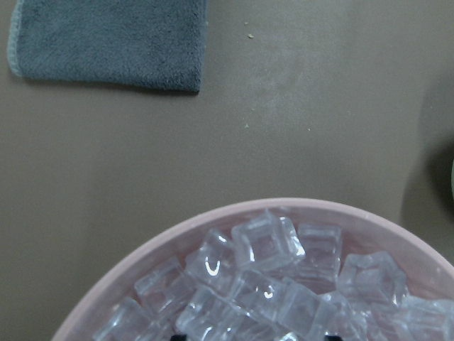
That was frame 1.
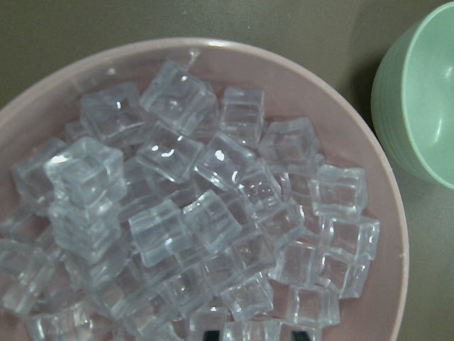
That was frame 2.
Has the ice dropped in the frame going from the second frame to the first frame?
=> yes
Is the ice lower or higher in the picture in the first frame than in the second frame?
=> lower
